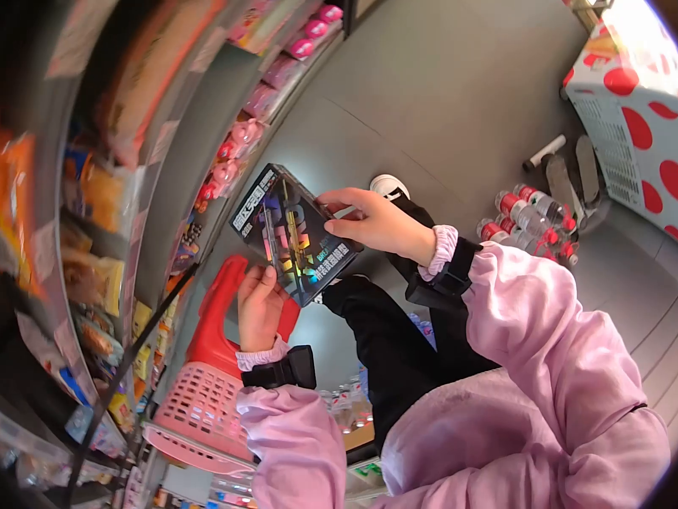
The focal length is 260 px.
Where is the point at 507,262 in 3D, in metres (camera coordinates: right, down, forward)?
(0.166, 0.009, 0.218)

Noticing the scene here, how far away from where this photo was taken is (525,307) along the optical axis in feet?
0.633

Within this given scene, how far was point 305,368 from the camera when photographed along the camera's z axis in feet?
1.091

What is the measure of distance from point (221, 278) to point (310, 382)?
672 millimetres

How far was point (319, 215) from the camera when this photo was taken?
1.015ft

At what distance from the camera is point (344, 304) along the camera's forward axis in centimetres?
85.3

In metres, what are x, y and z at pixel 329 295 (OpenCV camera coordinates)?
(-0.034, 0.147, 0.934)

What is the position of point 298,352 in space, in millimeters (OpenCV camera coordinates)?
(-56, 135, 337)

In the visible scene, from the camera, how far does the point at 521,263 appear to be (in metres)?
0.229

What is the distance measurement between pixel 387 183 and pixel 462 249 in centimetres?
57.5

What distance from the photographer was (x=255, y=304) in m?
0.327

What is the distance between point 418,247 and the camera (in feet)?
0.806

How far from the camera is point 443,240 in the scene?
0.775ft

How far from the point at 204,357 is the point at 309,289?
1.696 ft

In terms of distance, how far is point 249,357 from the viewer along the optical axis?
0.313 metres
